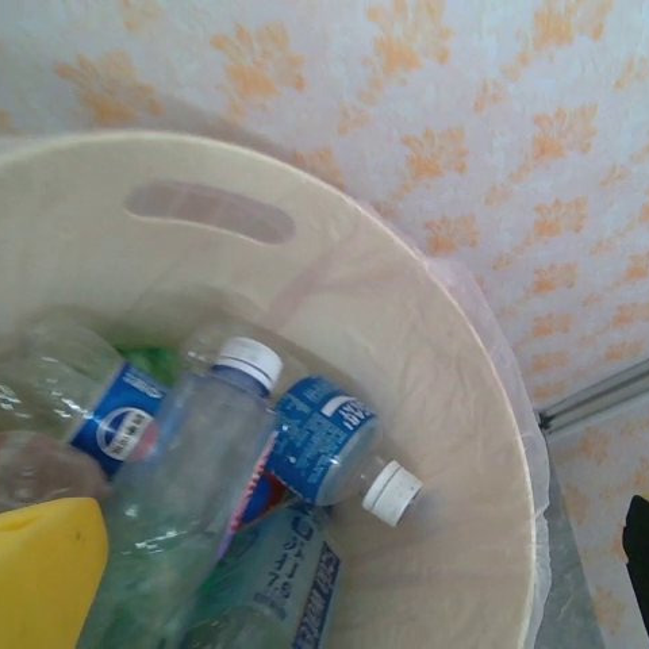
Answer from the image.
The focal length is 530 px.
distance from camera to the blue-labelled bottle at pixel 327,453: 28.0cm
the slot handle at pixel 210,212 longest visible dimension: 8.5cm
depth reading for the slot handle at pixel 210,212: 28.0cm
